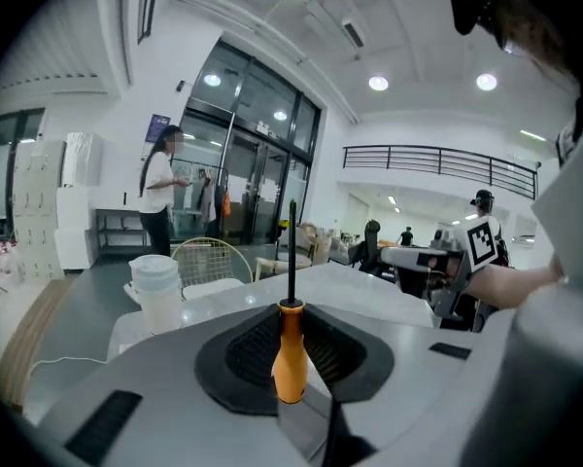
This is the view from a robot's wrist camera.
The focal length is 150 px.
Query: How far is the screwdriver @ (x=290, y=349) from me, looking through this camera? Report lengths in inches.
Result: 3.8 inches
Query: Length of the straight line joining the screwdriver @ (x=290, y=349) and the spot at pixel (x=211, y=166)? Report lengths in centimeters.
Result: 283.8 centimeters
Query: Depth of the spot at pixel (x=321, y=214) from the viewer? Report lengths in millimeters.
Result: 4632 millimeters
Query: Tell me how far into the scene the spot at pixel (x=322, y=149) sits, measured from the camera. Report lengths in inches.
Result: 154.5 inches
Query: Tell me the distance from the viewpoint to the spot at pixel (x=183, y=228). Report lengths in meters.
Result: 2.296 meters
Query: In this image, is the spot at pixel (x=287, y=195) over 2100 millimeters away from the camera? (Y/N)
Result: Y
